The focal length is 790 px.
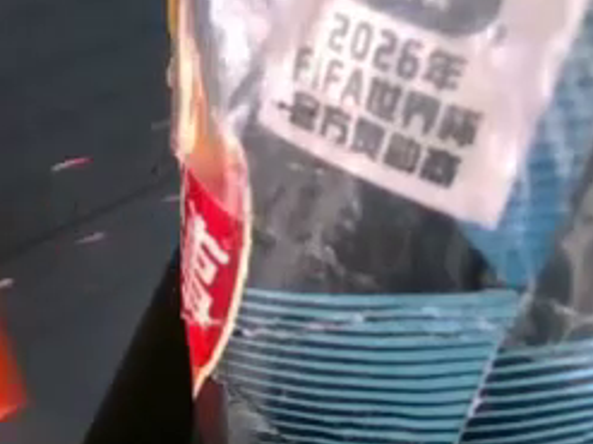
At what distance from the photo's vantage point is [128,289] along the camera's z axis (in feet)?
1.320

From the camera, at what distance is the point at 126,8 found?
0.310 metres

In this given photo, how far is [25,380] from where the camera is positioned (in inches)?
14.06

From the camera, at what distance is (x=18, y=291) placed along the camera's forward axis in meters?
0.358

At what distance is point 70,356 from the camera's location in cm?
37.0

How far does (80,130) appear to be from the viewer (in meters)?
0.330
